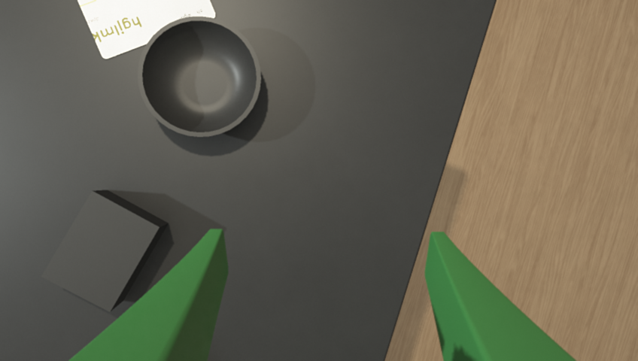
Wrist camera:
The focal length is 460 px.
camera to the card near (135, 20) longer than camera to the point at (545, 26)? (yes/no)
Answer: no
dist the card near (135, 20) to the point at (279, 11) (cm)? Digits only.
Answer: 10.3
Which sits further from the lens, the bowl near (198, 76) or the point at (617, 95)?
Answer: point at (617, 95)
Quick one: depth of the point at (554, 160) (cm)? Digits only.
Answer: 103.0
